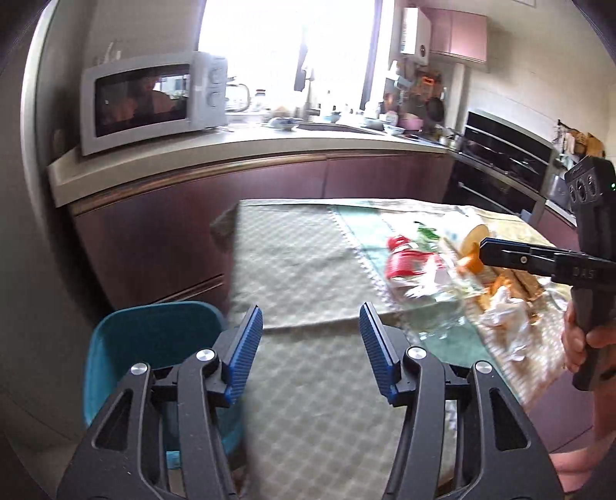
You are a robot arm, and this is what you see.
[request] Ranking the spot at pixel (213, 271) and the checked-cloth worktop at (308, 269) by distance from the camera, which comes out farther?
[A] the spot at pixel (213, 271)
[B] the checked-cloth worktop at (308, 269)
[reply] [A]
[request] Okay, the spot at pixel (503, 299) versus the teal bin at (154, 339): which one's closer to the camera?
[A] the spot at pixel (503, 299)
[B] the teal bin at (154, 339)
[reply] [A]
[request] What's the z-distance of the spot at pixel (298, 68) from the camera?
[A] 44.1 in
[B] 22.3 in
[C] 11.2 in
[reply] [A]
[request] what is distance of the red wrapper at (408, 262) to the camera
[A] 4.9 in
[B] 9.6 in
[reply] [B]
